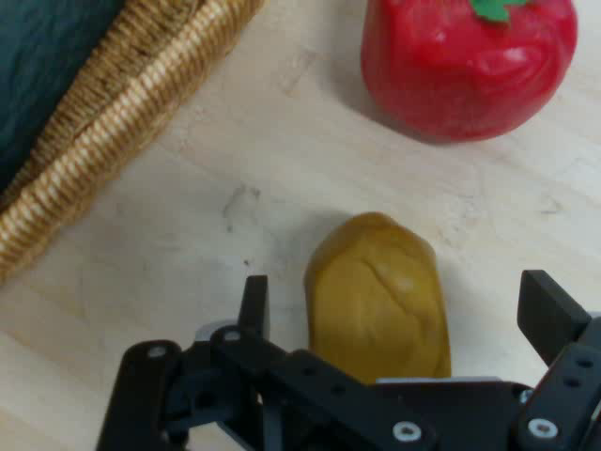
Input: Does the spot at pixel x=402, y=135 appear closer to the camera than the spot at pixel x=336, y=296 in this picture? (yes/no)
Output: no
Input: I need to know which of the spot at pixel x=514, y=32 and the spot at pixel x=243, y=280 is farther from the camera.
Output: the spot at pixel x=243, y=280
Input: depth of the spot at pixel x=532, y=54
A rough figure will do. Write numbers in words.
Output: nineteen centimetres
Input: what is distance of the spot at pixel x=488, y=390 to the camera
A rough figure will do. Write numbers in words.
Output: twelve centimetres
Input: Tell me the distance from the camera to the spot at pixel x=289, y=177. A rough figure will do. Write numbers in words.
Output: twenty-four centimetres
